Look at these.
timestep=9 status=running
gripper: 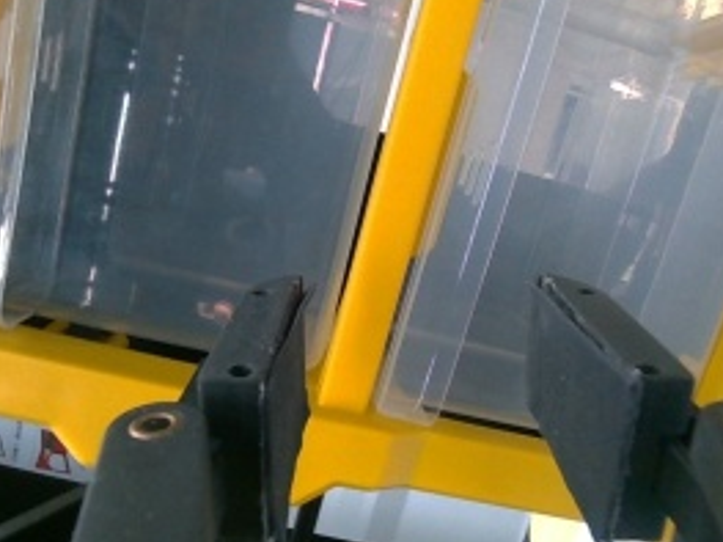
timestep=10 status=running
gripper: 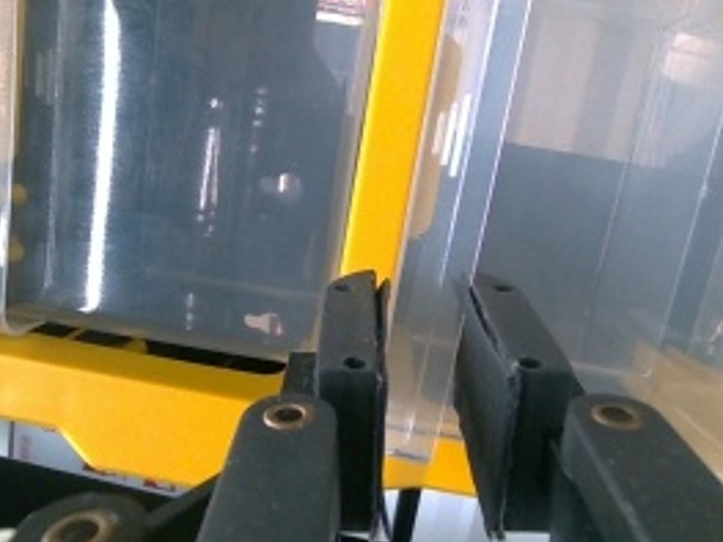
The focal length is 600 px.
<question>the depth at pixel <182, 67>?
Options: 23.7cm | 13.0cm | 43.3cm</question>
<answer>13.0cm</answer>
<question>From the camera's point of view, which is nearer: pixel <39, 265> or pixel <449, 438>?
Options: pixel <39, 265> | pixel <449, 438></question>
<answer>pixel <449, 438></answer>
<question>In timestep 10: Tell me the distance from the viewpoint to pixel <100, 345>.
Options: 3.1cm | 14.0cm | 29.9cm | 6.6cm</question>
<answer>14.0cm</answer>
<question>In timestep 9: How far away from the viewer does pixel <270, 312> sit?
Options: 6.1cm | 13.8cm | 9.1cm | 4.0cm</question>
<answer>9.1cm</answer>
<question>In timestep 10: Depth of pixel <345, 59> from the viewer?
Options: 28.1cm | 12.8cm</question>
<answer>12.8cm</answer>
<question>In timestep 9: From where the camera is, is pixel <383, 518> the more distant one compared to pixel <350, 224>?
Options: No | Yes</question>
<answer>Yes</answer>
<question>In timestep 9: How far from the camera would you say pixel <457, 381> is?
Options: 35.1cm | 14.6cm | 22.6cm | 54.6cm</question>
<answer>14.6cm</answer>
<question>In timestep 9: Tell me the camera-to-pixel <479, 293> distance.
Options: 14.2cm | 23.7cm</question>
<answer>14.2cm</answer>
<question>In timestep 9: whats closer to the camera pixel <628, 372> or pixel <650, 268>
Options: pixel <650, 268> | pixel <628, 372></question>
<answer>pixel <628, 372></answer>
